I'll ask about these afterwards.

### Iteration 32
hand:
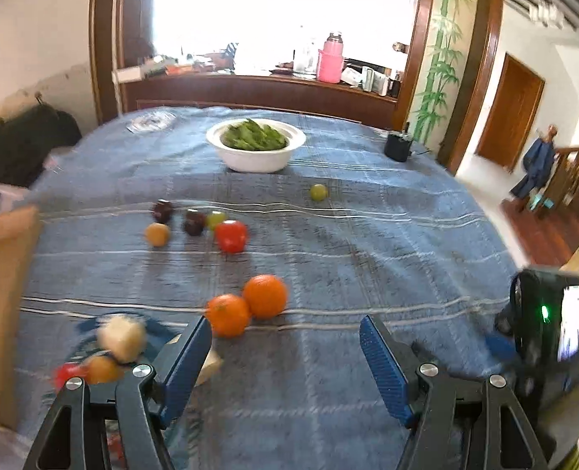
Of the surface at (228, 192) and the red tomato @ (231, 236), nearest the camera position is the red tomato @ (231, 236).

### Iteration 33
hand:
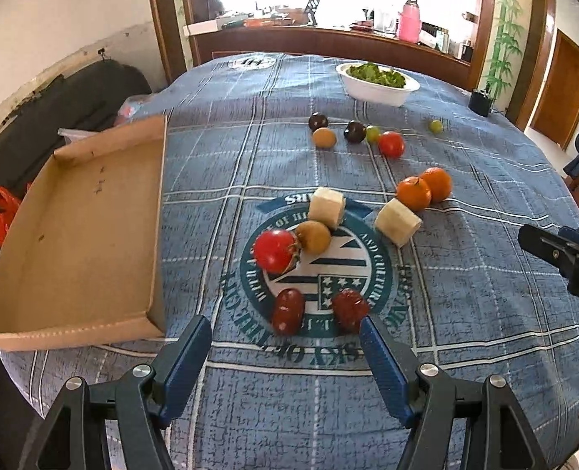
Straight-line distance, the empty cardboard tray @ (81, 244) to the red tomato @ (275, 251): 202 millimetres.
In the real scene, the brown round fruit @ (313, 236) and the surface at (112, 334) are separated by 160 millimetres, point to point.

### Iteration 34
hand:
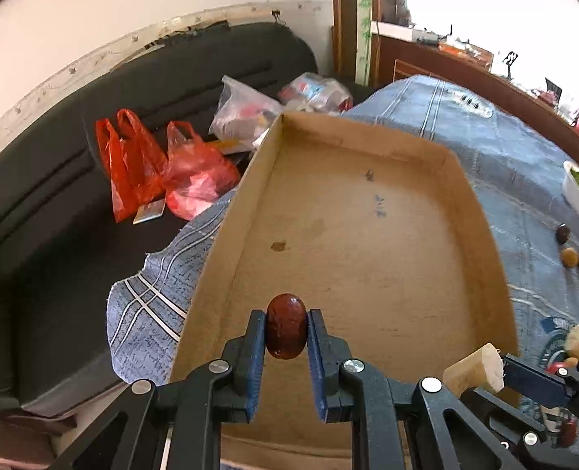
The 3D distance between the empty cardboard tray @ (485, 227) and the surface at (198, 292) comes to 230 millimetres.
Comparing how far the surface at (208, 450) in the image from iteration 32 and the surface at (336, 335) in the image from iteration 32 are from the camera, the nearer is the surface at (208, 450) in the image from iteration 32.
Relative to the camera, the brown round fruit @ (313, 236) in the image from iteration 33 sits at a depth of 190 millimetres.
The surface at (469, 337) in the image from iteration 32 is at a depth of 218 millimetres.
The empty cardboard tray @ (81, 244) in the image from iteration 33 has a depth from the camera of 198 millimetres.
